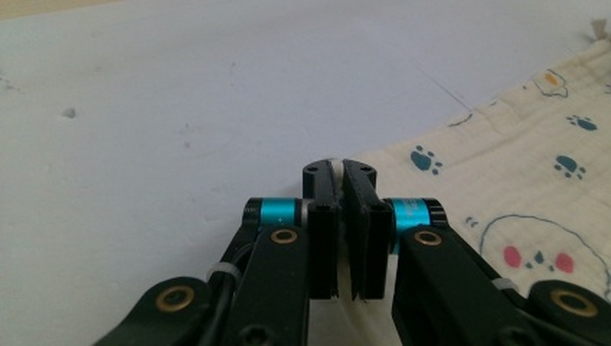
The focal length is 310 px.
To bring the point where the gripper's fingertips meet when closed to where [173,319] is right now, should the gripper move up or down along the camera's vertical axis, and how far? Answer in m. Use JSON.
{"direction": "down", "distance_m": 0.017}

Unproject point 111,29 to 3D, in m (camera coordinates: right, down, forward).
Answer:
(-0.118, -0.087, 0.188)

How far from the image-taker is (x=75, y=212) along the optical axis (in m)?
0.12

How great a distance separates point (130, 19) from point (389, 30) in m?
0.17

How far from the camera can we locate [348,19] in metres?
0.23

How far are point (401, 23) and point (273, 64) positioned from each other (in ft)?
0.37

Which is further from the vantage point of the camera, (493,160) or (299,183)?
(493,160)

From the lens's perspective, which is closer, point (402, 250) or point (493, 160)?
point (402, 250)

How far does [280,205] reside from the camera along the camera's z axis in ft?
0.28

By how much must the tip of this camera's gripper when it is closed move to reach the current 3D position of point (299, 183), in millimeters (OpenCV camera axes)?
(-13, -3, 27)

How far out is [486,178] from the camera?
0.16 m

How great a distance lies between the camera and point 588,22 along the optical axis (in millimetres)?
275

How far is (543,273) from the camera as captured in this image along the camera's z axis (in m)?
0.13

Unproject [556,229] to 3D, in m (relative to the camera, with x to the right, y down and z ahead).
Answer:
(0.116, 0.026, 0.143)

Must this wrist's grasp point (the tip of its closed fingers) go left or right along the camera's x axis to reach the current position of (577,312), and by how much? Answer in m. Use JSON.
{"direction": "right", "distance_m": 0.036}

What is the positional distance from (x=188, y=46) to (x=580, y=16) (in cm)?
33.7

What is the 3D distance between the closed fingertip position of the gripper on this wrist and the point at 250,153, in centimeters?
5.1

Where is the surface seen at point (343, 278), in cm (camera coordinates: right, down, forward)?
(1.1, 3.2, 9.4)

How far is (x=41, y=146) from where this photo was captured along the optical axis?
0.444ft

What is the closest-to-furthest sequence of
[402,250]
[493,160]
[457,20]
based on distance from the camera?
[402,250] → [493,160] → [457,20]

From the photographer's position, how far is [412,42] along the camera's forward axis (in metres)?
0.22

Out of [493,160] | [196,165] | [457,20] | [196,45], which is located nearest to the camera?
[196,165]

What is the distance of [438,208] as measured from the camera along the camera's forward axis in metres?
0.08

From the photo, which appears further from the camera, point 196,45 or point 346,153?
point 196,45

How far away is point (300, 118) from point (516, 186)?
11.4 centimetres

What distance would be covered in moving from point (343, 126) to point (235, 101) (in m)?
0.06
